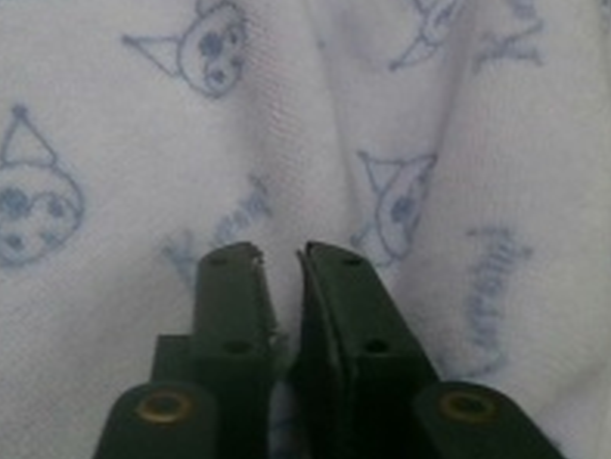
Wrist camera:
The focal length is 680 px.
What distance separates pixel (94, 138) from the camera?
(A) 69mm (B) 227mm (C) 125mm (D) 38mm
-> C
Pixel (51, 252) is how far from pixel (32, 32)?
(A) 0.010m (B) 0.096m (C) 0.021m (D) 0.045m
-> D
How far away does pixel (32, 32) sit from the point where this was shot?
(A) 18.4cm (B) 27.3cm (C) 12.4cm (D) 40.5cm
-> C
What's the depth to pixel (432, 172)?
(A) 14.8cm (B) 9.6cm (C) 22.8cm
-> A
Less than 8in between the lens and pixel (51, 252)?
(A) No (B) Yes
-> B
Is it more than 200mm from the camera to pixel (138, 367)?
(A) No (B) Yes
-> A
